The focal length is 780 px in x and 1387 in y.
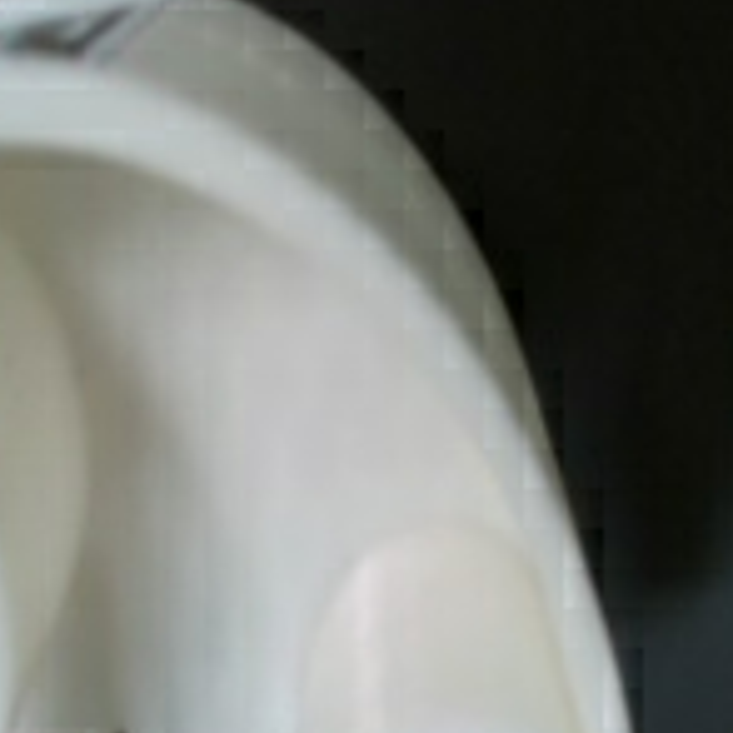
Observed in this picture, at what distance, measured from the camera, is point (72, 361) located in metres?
0.08

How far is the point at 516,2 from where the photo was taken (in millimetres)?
79

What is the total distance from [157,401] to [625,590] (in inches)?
2.21

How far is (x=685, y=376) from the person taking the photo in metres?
0.09

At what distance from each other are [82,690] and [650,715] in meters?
0.07

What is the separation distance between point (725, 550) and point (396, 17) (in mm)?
54

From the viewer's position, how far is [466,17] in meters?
0.08

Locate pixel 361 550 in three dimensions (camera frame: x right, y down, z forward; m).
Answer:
(-0.001, 0.011, 0.081)

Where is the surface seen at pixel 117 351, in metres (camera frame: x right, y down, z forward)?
(-0.024, -0.001, 0.078)

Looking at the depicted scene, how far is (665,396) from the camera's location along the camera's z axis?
0.09 m

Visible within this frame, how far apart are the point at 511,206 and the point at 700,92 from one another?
21 mm

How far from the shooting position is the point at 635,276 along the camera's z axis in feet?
0.28

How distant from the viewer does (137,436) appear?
0.264 feet

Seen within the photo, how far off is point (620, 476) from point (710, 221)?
0.062ft

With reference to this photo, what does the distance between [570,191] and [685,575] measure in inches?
1.26

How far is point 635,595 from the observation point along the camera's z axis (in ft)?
0.31

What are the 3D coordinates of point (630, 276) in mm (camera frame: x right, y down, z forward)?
(29, -6, 86)

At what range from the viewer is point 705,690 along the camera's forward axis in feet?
0.32
